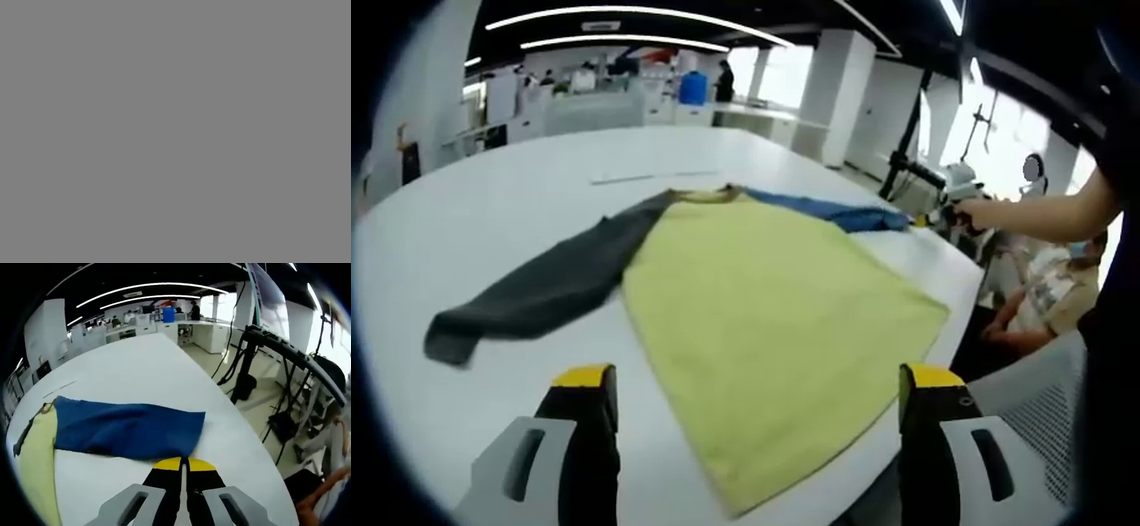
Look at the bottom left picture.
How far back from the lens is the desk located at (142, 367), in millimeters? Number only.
338
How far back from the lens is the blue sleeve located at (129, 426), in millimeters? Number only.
168
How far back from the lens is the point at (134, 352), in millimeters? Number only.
469
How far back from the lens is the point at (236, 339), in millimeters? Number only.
3056
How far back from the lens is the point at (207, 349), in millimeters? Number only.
2665
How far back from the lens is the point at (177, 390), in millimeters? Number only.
249
